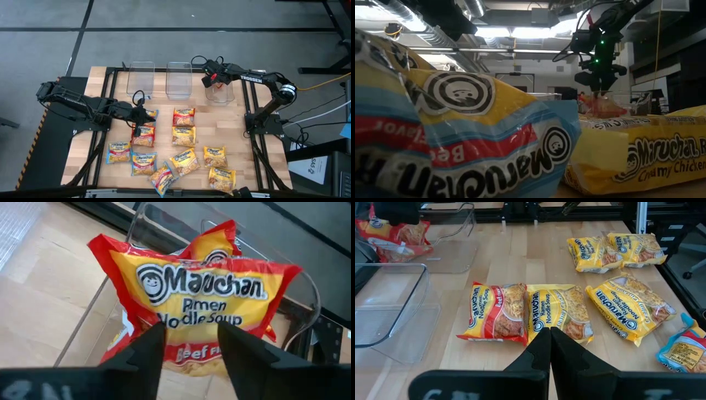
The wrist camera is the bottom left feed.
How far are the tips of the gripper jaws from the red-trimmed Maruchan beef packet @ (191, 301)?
roughly 1.9 cm
